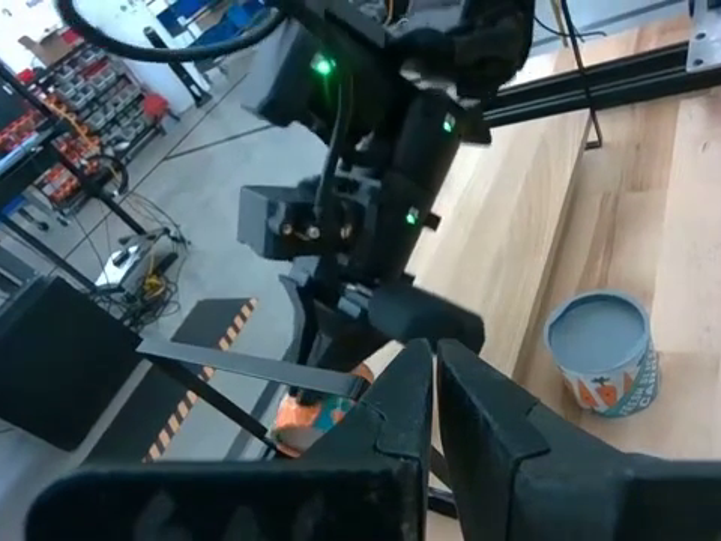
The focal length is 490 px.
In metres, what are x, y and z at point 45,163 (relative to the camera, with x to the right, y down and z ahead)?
(-1.774, -0.607, 2.841)

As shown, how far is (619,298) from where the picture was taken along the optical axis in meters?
0.304

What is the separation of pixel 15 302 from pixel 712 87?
8.157 feet

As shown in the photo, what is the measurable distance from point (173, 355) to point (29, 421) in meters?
2.289

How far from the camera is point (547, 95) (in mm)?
595

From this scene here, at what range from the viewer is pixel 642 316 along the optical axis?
0.955 ft

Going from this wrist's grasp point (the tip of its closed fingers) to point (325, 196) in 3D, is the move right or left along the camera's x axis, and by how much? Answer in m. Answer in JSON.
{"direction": "left", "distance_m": 0.034}

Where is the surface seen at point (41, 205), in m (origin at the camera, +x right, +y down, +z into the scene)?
(-2.457, -0.504, 3.879)

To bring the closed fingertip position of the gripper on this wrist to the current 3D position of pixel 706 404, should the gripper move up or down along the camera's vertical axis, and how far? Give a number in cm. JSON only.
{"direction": "down", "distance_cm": 6.4}

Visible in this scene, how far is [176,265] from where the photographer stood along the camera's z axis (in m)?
3.129

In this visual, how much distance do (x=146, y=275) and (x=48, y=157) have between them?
841 mm

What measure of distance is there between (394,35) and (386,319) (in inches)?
6.20

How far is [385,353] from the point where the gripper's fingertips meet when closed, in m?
0.304

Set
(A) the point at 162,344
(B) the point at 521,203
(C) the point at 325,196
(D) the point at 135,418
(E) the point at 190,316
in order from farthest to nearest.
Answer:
(E) the point at 190,316
(D) the point at 135,418
(B) the point at 521,203
(A) the point at 162,344
(C) the point at 325,196

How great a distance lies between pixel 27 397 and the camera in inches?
82.77

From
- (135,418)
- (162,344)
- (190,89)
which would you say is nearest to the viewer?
(162,344)

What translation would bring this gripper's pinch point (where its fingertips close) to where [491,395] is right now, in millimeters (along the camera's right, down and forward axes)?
(4, 0, -34)

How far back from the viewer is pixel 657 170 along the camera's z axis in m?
0.439

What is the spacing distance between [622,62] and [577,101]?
2.97 inches

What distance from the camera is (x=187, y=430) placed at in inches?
76.73

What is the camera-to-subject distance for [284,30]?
0.250m

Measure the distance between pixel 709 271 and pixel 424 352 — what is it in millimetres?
352

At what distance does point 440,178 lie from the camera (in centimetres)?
29.5

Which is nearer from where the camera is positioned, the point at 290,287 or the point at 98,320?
the point at 290,287

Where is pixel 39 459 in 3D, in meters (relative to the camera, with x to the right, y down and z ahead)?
(-1.512, 0.892, 2.362)

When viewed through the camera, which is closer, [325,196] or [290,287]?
[325,196]
